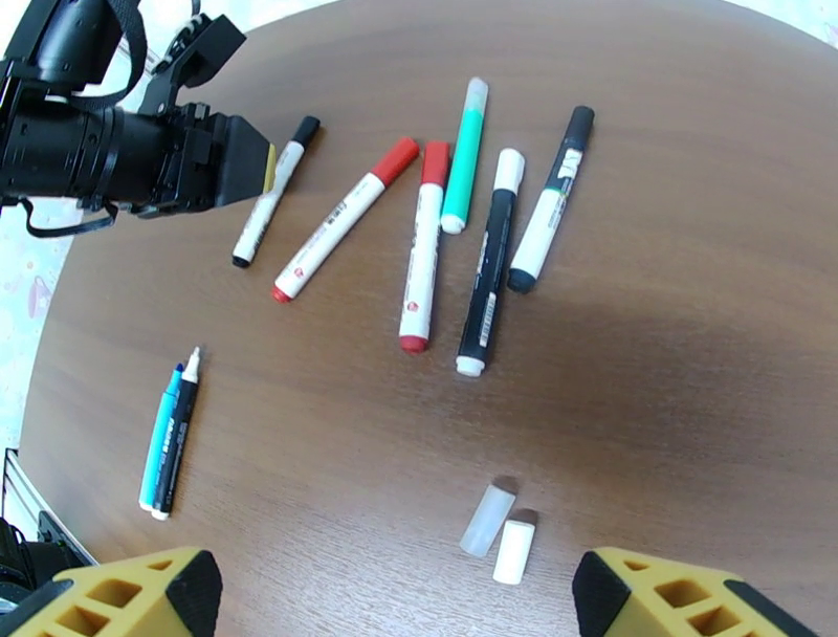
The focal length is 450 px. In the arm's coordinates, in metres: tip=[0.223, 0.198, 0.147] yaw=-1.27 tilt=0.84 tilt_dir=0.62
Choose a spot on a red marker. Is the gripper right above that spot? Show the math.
Red marker: at (402, 153)
Spot straight below the gripper: (499, 524)
Error right in the picture ≈ -0.048 m
Error up in the picture ≈ 0.235 m
Picture right, in the arm's axes = (cos(yaw), sin(yaw)) = (cos(-1.27), sin(-1.27)) = (0.296, -0.955)
Picture up, in the arm's axes = (-sin(yaw), cos(yaw)) = (0.955, 0.296)
Move = error right × picture right + error up × picture up = -0.048 × (0.296, -0.955) + 0.235 × (0.955, 0.296) = (0.210, 0.115) m
New position = tip + move = (0.223, 0.198) + (0.210, 0.115) = (0.433, 0.313) m
Distance to move = √(0.210² + 0.115²) = 0.239 m
Lined up (within 0.02 m)? 0.239 ≥ 0.02, so no
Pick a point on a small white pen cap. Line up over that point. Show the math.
Small white pen cap: at (495, 505)
Spot straight below the gripper: (499, 524)
Error right in the picture ≈ -0.001 m
Error up in the picture ≈ 0.009 m
Picture right, in the arm's axes = (cos(yaw), sin(yaw)) = (cos(-1.27), sin(-1.27)) = (0.296, -0.955)
Picture up, in the arm's axes = (-sin(yaw), cos(yaw)) = (0.955, 0.296)
Move = error right × picture right + error up × picture up = -0.001 × (0.296, -0.955) + 0.009 × (0.955, 0.296) = (0.008, 0.004) m
New position = tip + move = (0.223, 0.198) + (0.008, 0.004) = (0.231, 0.202) m
Distance to move = √(0.008² + 0.004²) = 0.009 m
Lined up to begin with (within 0.02 m)? 0.009 < 0.02, so yes
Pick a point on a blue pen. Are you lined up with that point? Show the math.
Blue pen: at (167, 401)
Spot straight below the gripper: (499, 524)
Error right in the picture ≈ -0.244 m
Error up in the picture ≈ 0.075 m
Picture right, in the arm's axes = (cos(yaw), sin(yaw)) = (cos(-1.27), sin(-1.27)) = (0.296, -0.955)
Picture up, in the arm's axes = (-sin(yaw), cos(yaw)) = (0.955, 0.296)
Move = error right × picture right + error up × picture up = -0.244 × (0.296, -0.955) + 0.075 × (0.955, 0.296) = (-0.001, 0.255) m
New position = tip + move = (0.223, 0.198) + (-0.001, 0.255) = (0.222, 0.453) m
Distance to move = √((-0.001)² + 0.255²) = 0.255 m
Lined up (within 0.02 m)? 0.255 ≥ 0.02, so no
